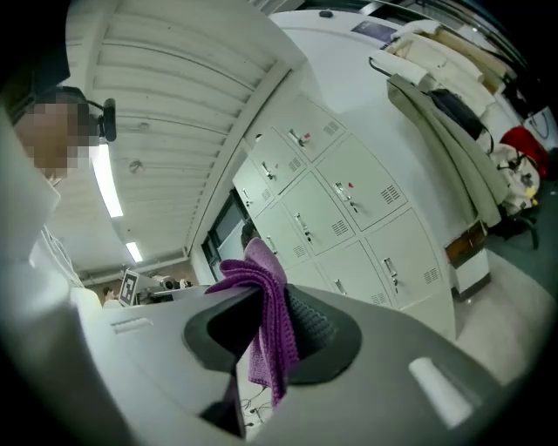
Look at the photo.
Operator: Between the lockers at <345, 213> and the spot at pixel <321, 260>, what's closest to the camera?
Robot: The lockers at <345, 213>
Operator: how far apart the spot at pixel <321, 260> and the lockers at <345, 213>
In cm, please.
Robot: 30.4 cm
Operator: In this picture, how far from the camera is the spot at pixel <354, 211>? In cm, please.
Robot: 60.1 cm
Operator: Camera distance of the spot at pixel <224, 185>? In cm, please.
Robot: 231.6 cm
